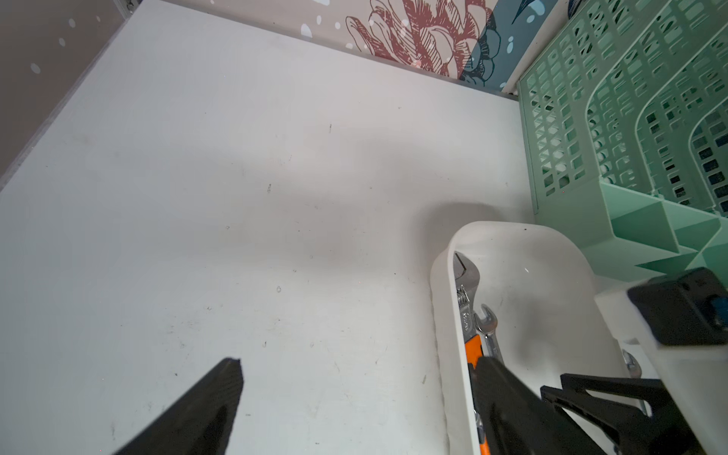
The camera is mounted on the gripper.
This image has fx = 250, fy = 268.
sensor-to-point (191, 114) distance	32.1cm.
straight-line distance point (529, 42) to point (142, 191)	59.5cm.
nearer the camera, point (198, 360) or point (630, 342)	Point (630, 342).
farther from lens, point (218, 383) or point (551, 383)	Point (551, 383).
far object point (529, 42) vs point (142, 191)	Point (529, 42).
point (191, 114)–point (551, 383) distance	51.3cm.
